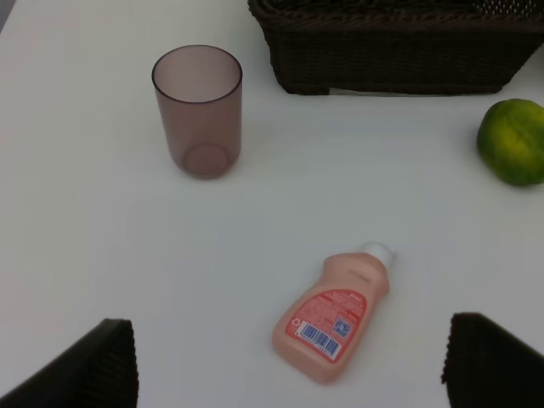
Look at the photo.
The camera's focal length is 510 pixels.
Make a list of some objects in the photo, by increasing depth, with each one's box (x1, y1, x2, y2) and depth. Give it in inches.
1. pink sauce bottle: [273, 242, 394, 383], 13.9 in
2. translucent brown cup: [152, 45, 243, 178], 17.5 in
3. green round fruit: [477, 99, 544, 186], 17.7 in
4. dark brown wicker basket: [249, 0, 544, 94], 18.6 in

